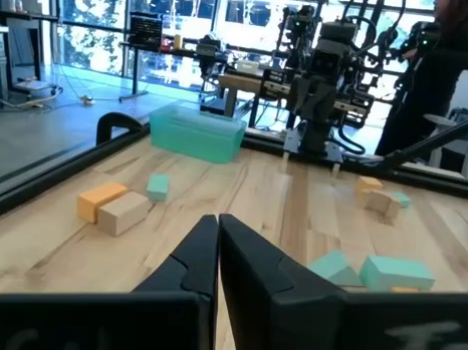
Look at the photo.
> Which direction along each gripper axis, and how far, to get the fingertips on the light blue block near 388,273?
The gripper-frame move from the fingertips to the light blue block near 388,273 is 20.1 centimetres to the right, 16.0 centimetres down and 18.8 centimetres forward.
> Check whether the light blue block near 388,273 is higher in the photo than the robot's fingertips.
No.
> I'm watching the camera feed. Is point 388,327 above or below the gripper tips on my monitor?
In the picture, point 388,327 is below the gripper tips.
